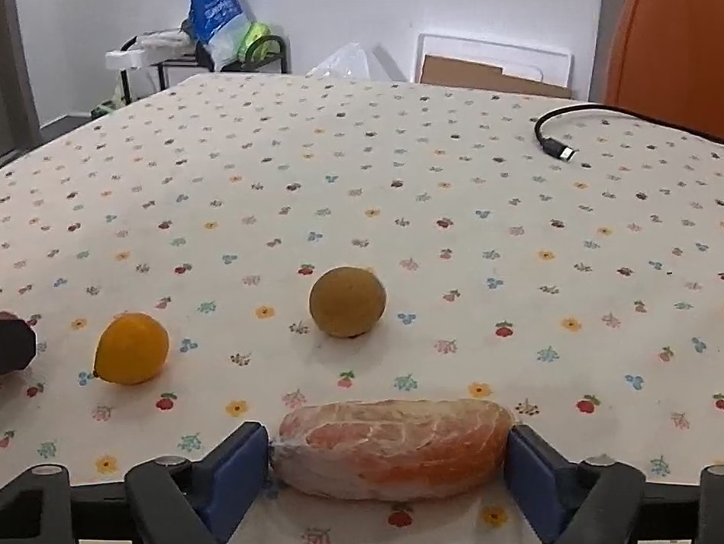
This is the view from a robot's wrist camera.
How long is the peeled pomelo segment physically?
5.6 centimeters
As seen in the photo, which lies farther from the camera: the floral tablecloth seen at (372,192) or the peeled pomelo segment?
The floral tablecloth
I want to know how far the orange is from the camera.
18.0 centimeters
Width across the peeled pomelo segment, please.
2.5 centimeters
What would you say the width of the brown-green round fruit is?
2.8 centimeters
